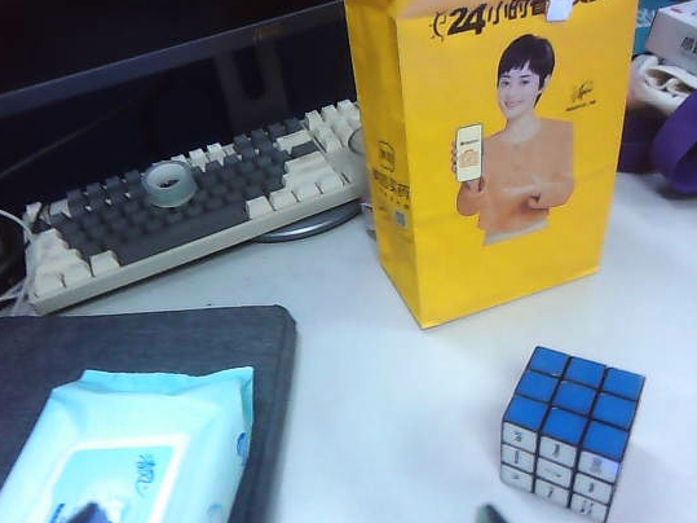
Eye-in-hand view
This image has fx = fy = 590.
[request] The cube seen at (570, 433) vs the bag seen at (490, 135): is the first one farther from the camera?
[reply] No.
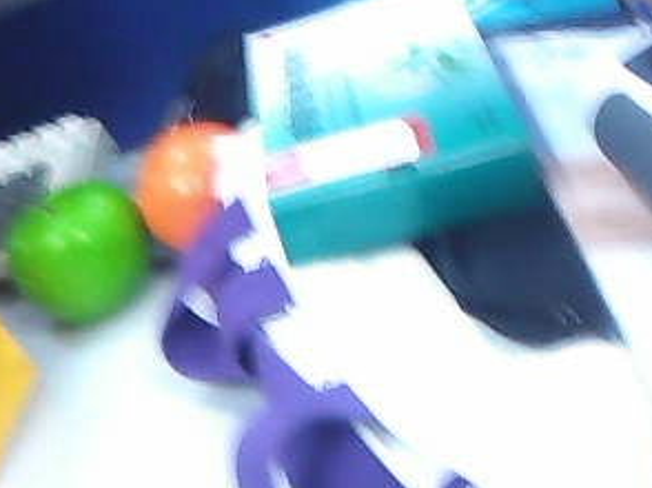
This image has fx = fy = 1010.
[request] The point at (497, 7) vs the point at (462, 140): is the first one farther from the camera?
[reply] Yes.
